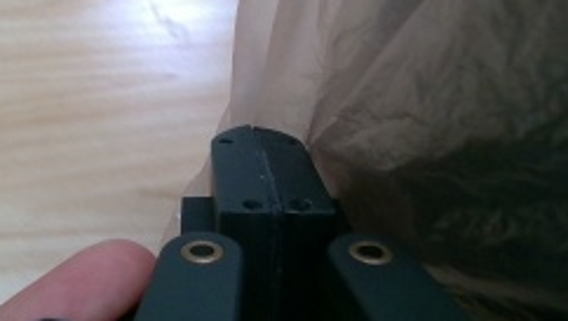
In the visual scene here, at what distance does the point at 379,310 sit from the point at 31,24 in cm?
21.3

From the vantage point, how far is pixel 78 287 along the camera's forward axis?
6.9 cm

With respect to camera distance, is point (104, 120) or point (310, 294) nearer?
point (310, 294)

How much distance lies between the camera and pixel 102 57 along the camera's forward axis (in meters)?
0.215

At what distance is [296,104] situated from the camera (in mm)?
135

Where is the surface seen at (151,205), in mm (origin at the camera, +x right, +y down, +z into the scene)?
(-48, 16, 180)

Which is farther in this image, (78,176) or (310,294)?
(78,176)

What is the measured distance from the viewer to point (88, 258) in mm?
74

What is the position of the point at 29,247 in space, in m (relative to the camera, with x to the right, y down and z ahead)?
(-0.084, 0.029, 0.159)

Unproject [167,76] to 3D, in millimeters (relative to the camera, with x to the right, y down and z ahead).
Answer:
(-51, -37, 219)

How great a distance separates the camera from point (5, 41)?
0.207 metres

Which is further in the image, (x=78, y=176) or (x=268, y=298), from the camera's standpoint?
(x=78, y=176)

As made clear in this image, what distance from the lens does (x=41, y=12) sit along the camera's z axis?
0.223 metres

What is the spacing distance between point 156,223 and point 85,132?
48mm

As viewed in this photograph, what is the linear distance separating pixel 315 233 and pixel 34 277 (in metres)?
0.112

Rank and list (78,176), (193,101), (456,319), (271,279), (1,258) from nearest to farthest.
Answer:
1. (456,319)
2. (271,279)
3. (1,258)
4. (78,176)
5. (193,101)

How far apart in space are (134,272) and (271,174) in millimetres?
35

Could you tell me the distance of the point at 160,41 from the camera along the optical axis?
0.231 metres

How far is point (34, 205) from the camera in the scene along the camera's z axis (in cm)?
16.8

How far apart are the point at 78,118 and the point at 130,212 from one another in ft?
0.156

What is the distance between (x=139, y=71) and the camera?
0.216 meters

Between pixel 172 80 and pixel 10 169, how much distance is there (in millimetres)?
77

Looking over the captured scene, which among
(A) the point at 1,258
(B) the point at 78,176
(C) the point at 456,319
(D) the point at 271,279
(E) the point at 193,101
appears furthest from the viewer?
(E) the point at 193,101
